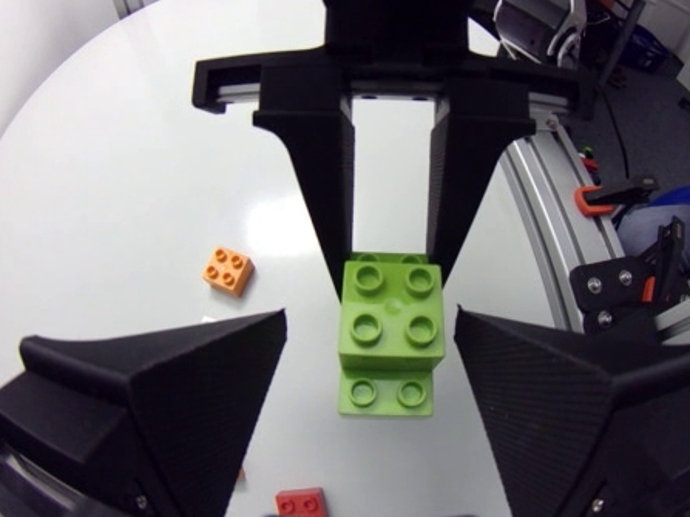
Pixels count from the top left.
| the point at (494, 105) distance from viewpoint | 10.0 cm. |
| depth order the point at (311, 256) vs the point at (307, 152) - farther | The point at (311, 256). |
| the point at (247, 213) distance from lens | 31.8 cm. |
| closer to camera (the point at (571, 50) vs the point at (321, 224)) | The point at (321, 224). |
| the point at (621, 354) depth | 5.1 cm. |
